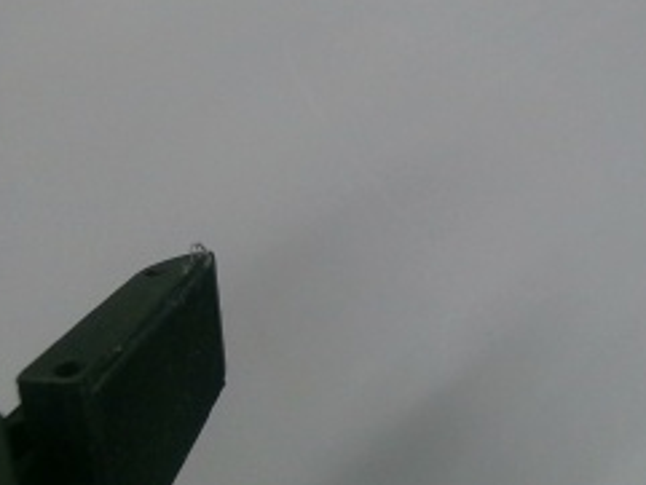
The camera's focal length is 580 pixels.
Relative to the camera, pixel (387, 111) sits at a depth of 22.8 centimeters.
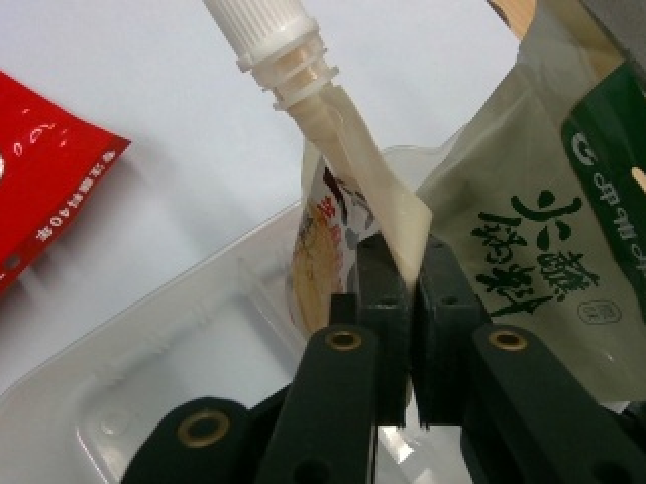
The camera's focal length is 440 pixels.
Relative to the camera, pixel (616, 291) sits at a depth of 13.7 centimeters.
